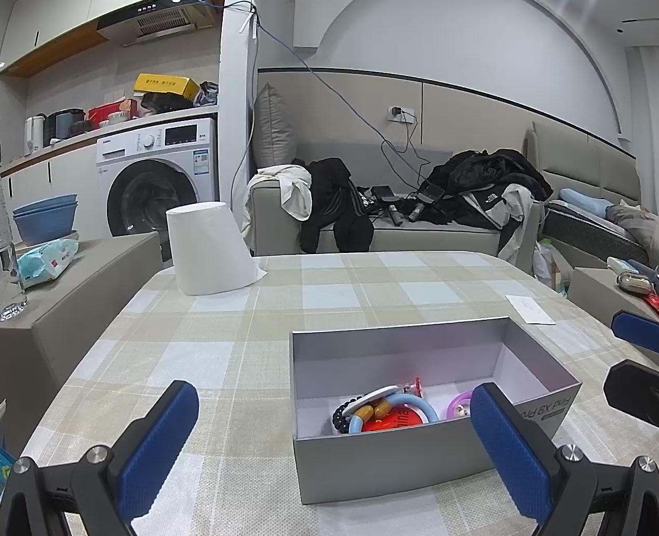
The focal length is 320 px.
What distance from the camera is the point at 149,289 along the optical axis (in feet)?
1.424

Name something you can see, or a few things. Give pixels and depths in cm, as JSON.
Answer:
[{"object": "checked counter", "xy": [209, 357], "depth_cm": 28.5}, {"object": "grey box", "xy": [384, 455], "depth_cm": 13.5}, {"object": "white paper roll", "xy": [210, 253], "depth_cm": 41.4}]

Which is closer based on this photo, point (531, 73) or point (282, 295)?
point (282, 295)

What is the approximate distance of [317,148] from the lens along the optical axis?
65.93 inches

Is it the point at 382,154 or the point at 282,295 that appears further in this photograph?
the point at 382,154

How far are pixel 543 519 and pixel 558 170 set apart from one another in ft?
8.312

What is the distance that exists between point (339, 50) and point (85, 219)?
1.706m

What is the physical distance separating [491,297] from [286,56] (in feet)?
6.016

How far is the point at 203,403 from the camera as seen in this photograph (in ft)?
0.736

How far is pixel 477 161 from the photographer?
1403 millimetres

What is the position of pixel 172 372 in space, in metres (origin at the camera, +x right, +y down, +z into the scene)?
(-0.146, 0.094, 0.258)

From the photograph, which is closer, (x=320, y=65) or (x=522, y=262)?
(x=522, y=262)

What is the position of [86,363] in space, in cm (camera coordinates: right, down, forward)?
(-25.8, 9.4, 25.2)

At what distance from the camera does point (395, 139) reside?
1801 millimetres

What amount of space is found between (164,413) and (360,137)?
1.888 m

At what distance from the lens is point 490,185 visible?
135.5 cm

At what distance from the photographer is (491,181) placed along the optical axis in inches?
53.12

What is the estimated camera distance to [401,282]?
0.475 m
